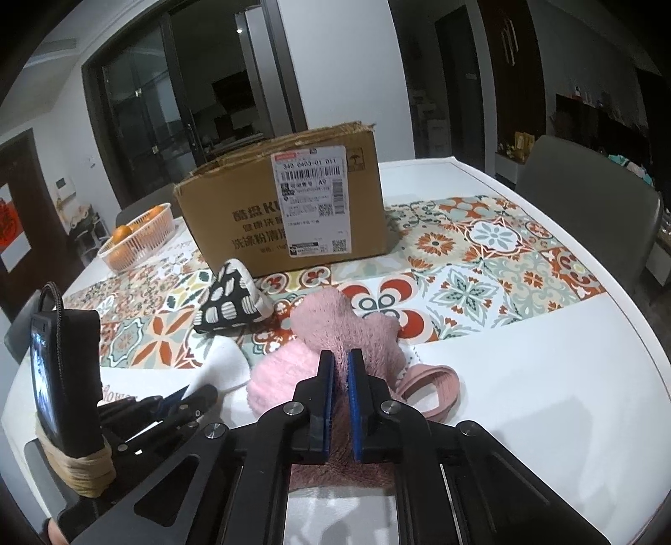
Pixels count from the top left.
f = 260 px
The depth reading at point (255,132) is 115.7 inches.
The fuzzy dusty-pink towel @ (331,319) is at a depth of 6.2 inches.
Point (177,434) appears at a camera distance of 4.4 inches.
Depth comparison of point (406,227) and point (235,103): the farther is point (235,103).
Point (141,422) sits 5.0 inches from the camera.
